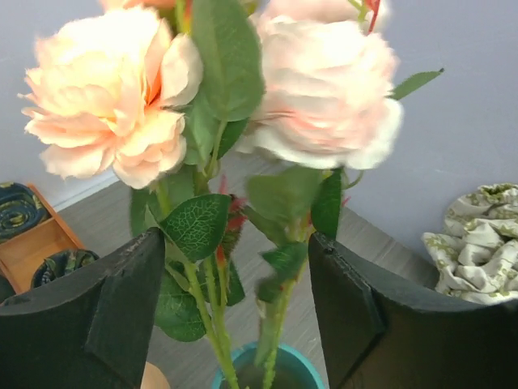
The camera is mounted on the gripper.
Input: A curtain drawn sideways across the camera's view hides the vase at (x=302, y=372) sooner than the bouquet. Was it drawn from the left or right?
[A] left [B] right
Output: B
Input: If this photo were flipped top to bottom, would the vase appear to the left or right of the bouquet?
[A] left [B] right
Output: B
